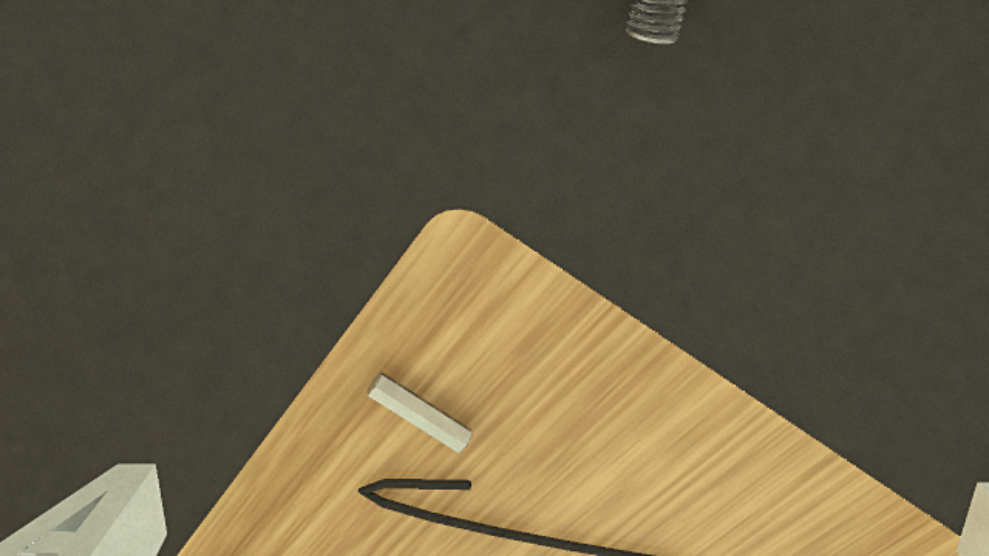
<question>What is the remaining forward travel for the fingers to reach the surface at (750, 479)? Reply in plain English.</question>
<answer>Approximately 13.1 cm.</answer>
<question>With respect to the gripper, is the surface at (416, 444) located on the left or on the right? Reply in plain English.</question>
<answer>For the surface at (416, 444), it's left.</answer>
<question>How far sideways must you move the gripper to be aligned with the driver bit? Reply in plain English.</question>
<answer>About 3.2 cm left.</answer>
